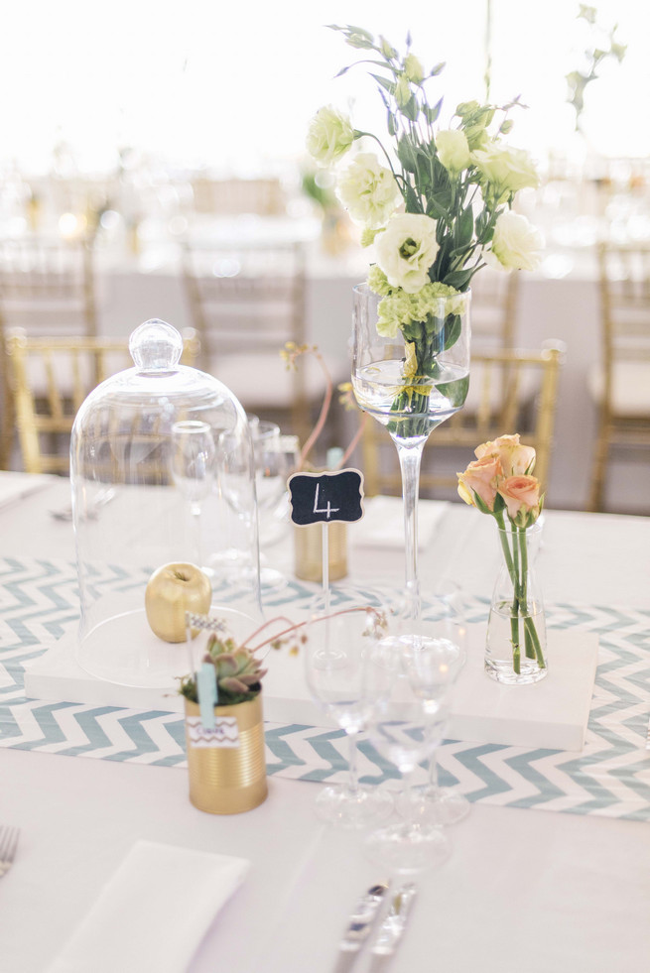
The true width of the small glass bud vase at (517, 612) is 0.04 m.
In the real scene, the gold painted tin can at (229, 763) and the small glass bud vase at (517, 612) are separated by 0.30 m, point to point.
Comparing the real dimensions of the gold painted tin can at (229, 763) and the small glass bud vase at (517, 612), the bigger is the small glass bud vase.
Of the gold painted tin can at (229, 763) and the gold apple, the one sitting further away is the gold apple.
